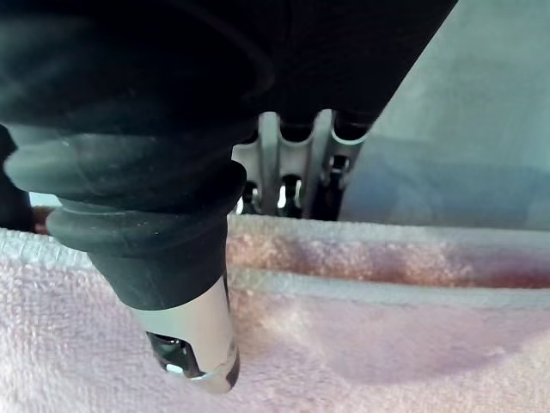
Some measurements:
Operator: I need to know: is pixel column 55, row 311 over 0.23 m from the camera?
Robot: No.
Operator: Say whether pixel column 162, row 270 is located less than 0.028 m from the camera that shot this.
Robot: No.
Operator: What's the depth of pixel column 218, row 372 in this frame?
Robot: 0.097 m.
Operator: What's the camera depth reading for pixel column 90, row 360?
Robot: 0.122 m.
